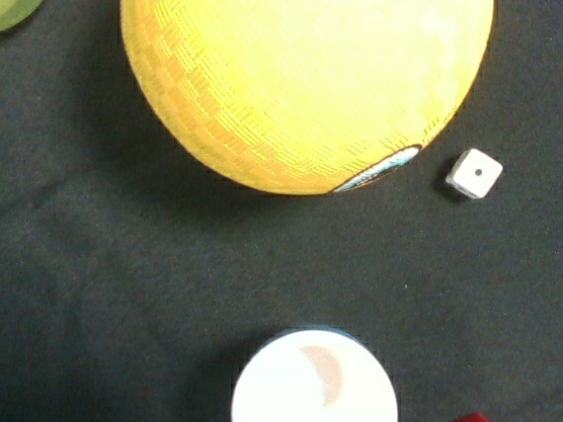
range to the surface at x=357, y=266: 283 millimeters
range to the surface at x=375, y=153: 188 millimeters
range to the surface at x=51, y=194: 286 millimeters
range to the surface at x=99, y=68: 285 millimeters
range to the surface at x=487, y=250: 281 millimeters
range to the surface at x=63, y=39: 286 millimeters
